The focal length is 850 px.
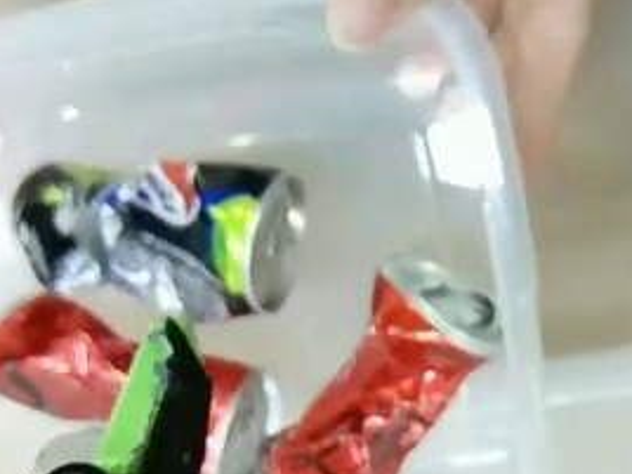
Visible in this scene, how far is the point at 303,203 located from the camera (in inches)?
11.47

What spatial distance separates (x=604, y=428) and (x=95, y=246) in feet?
0.902

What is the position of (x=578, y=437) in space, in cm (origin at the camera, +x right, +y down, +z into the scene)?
(13.5, 10.8, 42.6)

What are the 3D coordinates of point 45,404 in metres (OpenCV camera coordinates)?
(-0.104, 0.065, 0.314)

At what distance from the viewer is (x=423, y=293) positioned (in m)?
0.252

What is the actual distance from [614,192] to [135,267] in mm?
233

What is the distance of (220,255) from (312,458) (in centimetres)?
7.2

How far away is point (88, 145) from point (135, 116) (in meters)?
0.025

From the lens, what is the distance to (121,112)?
309 millimetres

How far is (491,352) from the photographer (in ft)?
0.815

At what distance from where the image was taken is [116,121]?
311 millimetres

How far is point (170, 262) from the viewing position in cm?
28.1

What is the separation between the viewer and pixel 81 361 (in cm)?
29.8

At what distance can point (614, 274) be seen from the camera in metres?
0.403

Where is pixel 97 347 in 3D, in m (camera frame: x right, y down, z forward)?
(-0.078, 0.041, 0.300)

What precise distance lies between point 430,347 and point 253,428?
0.237ft

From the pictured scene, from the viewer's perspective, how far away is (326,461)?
0.272 meters
